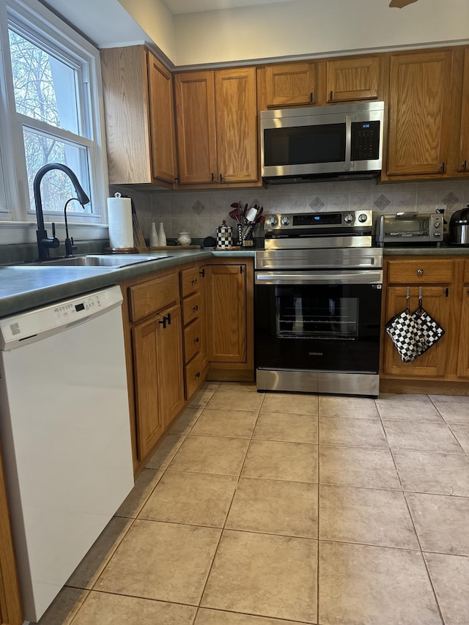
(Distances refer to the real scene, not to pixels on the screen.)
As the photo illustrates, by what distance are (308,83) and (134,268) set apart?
207 centimetres

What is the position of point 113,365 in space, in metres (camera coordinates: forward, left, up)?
(1.47, 0.41, -0.18)

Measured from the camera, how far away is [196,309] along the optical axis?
2.69 metres

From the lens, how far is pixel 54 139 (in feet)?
7.91

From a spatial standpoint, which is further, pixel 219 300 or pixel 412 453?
pixel 219 300

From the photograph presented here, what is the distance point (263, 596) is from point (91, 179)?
95.4 inches

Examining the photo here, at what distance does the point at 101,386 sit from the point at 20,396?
39cm

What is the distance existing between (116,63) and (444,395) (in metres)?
2.92

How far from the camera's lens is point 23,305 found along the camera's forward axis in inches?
40.8

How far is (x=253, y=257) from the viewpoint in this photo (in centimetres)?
288

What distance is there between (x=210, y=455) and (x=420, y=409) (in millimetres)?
1319

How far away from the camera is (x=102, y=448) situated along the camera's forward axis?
1399mm

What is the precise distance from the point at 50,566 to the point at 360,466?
134 cm

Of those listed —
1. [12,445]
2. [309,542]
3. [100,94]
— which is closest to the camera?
[12,445]

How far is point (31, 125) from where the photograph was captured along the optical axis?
2.15m

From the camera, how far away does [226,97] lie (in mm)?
3068

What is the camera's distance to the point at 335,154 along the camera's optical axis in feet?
9.61

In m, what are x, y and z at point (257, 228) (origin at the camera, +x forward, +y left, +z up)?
(3.43, -0.18, 0.65)

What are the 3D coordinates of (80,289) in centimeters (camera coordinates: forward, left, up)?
(129, 45, 7)

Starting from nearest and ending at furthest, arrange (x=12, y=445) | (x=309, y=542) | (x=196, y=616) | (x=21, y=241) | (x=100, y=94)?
(x=12, y=445) < (x=196, y=616) < (x=309, y=542) < (x=21, y=241) < (x=100, y=94)

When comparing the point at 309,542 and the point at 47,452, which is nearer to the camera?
the point at 47,452

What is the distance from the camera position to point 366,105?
284 cm

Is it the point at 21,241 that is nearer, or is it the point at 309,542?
the point at 309,542
